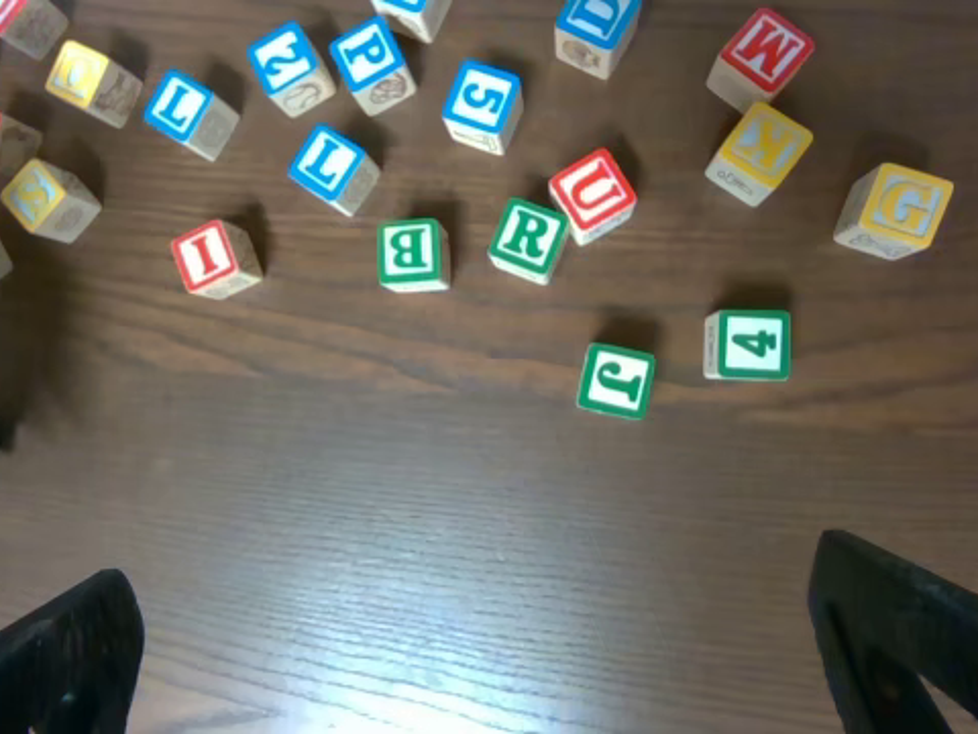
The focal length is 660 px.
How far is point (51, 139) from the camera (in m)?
0.387
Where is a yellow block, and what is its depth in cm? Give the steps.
Location: (769, 141)
Edge pixels: (738, 124), (794, 164)
Size in pixels = sqrt((794 - 738)^2 + (164 - 124)^2) = 69 px
Actual size ≈ 3.0 cm
Distance from the camera = focal length * actual size / size in pixels = 660 * 3.0 / 69 = 28.7 cm
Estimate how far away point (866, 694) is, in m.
0.082
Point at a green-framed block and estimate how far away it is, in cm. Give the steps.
Location: (618, 374)
Edge pixels: (584, 374), (650, 389)
Size in pixels = sqrt((650 - 584)^2 + (389 - 374)^2) = 68 px
Actual size ≈ 3.0 cm
Distance from the camera = focal length * actual size / size in pixels = 660 * 3.0 / 68 = 29.1 cm
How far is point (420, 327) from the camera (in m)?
0.345
